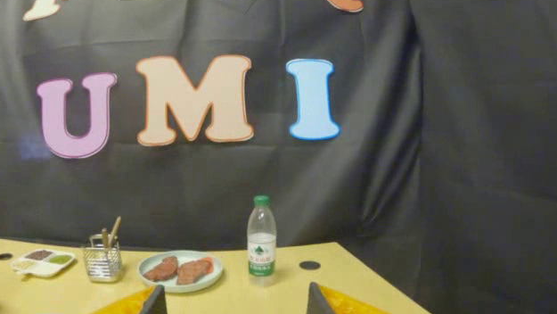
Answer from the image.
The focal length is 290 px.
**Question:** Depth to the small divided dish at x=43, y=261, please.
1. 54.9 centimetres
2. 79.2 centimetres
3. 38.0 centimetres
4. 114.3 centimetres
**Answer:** 1

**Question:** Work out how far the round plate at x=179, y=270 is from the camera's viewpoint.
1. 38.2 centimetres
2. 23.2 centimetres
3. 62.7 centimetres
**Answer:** 3

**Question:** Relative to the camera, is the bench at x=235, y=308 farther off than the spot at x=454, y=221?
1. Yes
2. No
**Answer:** 2

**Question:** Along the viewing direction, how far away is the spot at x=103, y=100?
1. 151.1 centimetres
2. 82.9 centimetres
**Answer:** 2

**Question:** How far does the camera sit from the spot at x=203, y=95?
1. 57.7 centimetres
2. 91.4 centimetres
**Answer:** 2

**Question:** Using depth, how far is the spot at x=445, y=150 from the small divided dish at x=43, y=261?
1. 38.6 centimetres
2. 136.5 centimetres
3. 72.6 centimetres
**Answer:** 2

